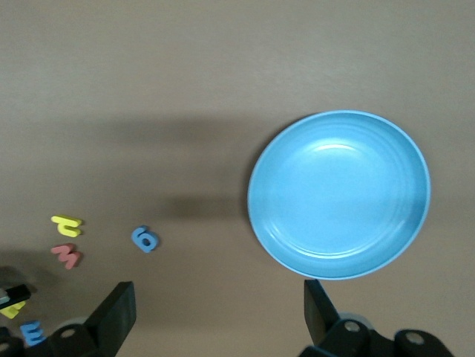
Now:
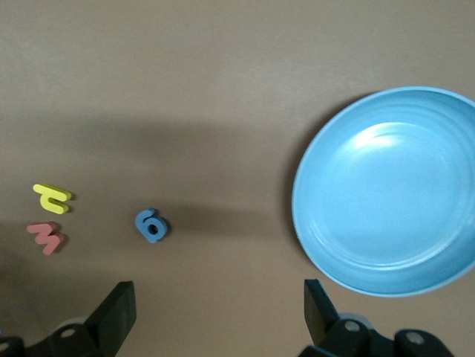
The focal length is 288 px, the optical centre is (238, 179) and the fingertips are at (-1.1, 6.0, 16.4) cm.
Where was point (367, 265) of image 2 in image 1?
[317, 254]
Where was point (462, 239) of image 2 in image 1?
[394, 232]
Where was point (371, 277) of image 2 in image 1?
[321, 264]
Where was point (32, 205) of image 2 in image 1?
[52, 233]
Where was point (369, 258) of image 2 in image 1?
[318, 248]
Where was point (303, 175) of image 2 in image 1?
[258, 176]
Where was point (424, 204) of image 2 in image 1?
[363, 204]
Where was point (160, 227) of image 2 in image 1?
[151, 239]
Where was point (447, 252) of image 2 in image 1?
[382, 243]
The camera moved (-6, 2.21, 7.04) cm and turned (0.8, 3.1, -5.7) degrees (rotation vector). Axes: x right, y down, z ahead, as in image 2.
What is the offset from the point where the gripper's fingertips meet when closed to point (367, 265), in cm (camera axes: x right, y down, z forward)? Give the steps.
Same point in image 1: (317, 254)
Lens distortion: small
Without the rotation = (317, 254) rotated by (-0.8, -3.1, 5.7) degrees = (293, 264)
Shift in x = 293 − 367 = -74 px
Pixels from centre = 293 − 238 = 55 px
Depth = (focal length × move right − pixels from centre × move ahead) / shift = (288 × (-6) − 55 × 7.04) / (-74) = (-1728 − 387.2) / (-74) = -2115.2 / (-74) = 28.6 cm
Right of the camera = (x − centre x) × depth / focal length = (367 − 238) × 28.6 / 288 = 12.8 cm
Down from the camera = (y − centre y) × depth / focal length = (265 − 179) × 28.6 / 288 = 8.5 cm
Offset = (right, down, depth) − fingertips = (12.8, 8.5, 28.6) − (-1.1, 6.0, 16.4) = (13.9, 2.5, 12.2) cm
Would the fingertips close on that exact spot? no
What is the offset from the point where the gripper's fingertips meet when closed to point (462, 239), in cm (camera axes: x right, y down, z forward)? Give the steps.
Same point in image 1: (394, 232)
Lens distortion: small
Without the rotation = (394, 232) rotated by (-0.8, -3.1, 5.7) degrees = (369, 249)
Shift in x = 369 − 462 = -93 px
Pixels from centre = 369 − 238 = 131 px
Depth = (focal length × move right − pixels from centre × move ahead) / shift = (288 × (-6) − 131 × 7.04) / (-93) = (-1728 − 922.24) / (-93) = -2650.24 / (-93) = 28.5 cm
Right of the camera ≈ 22.4 cm
Down from the camera ≈ 6.0 cm
Offset = (right, down, depth) − fingertips = (22.4, 6.0, 28.5) − (-1.1, 6.0, 16.4) = (23.5, 0.0, 12.1) cm
Would the fingertips close on that exact spot? no
